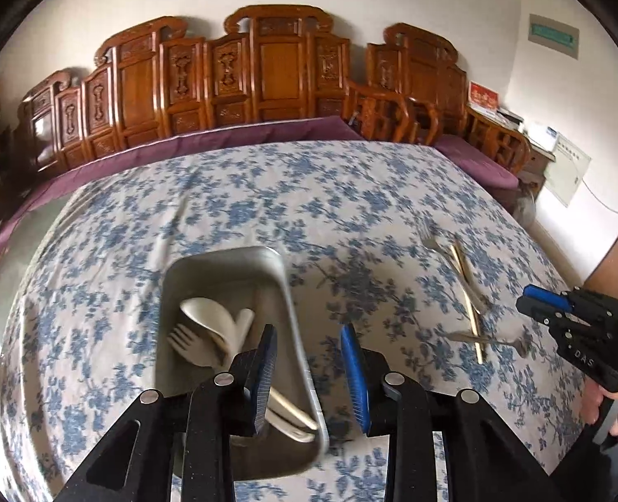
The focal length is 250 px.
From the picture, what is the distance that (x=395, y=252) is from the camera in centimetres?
34.0

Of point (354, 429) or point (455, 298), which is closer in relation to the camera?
point (354, 429)

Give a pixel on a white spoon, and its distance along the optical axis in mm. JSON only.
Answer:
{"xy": [211, 316], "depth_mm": 213}

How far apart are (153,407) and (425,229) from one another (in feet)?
1.358

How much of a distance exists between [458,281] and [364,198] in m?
0.213

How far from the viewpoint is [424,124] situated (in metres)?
0.829

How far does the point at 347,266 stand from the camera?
0.316 metres

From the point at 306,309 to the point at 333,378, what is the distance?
0.082 meters

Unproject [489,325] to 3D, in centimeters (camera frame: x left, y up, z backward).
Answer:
(-23.5, -9.3, -25.7)

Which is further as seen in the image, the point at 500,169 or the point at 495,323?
the point at 500,169

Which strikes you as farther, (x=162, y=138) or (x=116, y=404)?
(x=162, y=138)

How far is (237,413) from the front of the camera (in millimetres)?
65

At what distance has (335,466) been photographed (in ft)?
0.505

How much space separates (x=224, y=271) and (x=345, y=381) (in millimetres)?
170

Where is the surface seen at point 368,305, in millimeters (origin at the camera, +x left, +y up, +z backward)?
(-67, -61, -276)

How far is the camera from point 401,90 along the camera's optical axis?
1.129 m

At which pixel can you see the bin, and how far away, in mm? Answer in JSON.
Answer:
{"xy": [269, 317], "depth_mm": 257}

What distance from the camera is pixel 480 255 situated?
0.349 meters

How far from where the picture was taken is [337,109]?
1143mm
